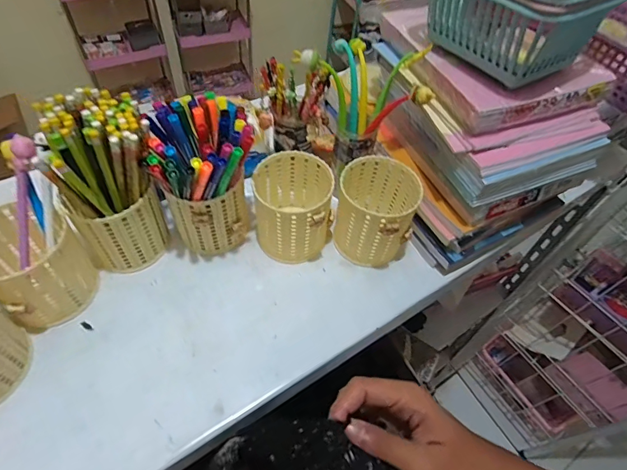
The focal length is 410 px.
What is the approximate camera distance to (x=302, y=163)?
453 mm

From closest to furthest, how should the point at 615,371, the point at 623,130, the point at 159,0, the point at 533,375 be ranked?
the point at 623,130 < the point at 615,371 < the point at 533,375 < the point at 159,0

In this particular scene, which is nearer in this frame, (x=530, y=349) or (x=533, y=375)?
(x=530, y=349)

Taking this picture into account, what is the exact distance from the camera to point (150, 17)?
4.874 ft

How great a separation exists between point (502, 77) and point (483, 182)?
10.1 cm

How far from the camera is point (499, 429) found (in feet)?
4.816

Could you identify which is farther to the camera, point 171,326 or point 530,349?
point 530,349

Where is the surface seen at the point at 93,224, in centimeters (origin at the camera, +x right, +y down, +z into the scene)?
(-20.5, -1.1, 38.6)

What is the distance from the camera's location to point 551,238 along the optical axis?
2.760ft

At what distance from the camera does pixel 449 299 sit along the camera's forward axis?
2.959 feet

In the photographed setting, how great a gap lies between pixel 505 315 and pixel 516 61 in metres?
1.018

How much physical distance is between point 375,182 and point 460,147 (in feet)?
0.380

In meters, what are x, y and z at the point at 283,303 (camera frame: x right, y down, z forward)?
(-0.032, 0.072, 0.455)

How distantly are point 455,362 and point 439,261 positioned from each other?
1189mm

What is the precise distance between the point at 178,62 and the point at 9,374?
1.597 meters

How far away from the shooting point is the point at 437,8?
388 mm

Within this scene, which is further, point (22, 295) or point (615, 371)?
point (615, 371)

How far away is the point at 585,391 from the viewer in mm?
1089

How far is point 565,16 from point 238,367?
41.2 cm

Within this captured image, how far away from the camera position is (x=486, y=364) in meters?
1.388

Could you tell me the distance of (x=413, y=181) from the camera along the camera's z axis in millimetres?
443

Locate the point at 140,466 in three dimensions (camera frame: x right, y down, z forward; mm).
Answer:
(-145, 191, 372)

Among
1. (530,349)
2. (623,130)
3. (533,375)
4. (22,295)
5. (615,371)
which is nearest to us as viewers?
(22,295)
